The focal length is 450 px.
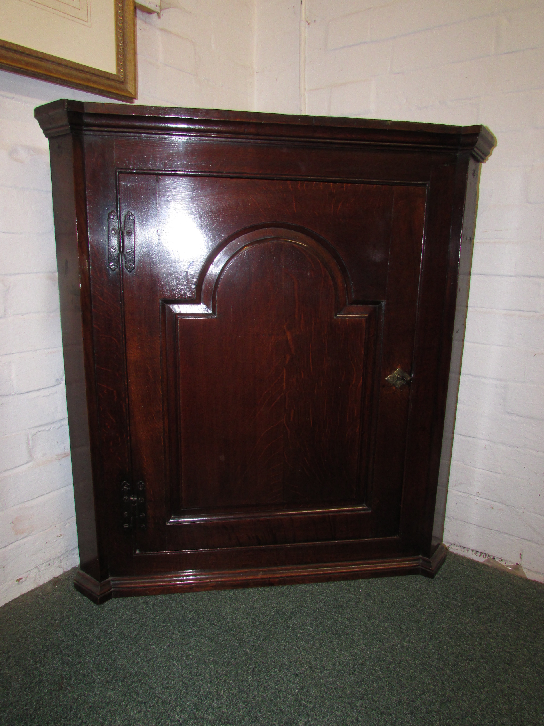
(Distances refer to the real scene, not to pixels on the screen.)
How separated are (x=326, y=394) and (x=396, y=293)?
1.06 feet

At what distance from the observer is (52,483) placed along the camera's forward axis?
4.37 ft

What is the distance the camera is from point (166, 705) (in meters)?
0.97

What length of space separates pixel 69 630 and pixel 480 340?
1.42m

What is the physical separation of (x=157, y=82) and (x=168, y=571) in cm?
147

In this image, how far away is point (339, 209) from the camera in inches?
44.1

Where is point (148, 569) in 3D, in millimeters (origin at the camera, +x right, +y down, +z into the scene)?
(-341, 567, 1251)

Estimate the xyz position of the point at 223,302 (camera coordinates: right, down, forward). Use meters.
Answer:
(-0.12, -0.15, 1.14)

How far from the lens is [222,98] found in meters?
1.62

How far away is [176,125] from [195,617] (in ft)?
4.00

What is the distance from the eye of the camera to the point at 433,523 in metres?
1.35

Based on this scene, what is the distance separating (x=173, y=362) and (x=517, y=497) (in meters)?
1.15

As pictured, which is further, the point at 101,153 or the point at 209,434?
the point at 209,434

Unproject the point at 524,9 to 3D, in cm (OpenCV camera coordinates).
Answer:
(68, -95, 122)

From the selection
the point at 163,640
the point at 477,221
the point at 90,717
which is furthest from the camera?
the point at 477,221

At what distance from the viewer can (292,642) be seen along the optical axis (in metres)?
1.14

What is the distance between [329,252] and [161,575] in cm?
98

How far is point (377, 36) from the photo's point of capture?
144 centimetres

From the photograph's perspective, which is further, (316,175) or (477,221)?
(477,221)

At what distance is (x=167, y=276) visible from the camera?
110cm

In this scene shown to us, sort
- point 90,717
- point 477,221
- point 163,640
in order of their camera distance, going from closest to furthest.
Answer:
point 90,717
point 163,640
point 477,221

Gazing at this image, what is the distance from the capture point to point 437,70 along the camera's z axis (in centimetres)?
136

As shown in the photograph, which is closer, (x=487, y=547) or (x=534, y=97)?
(x=534, y=97)
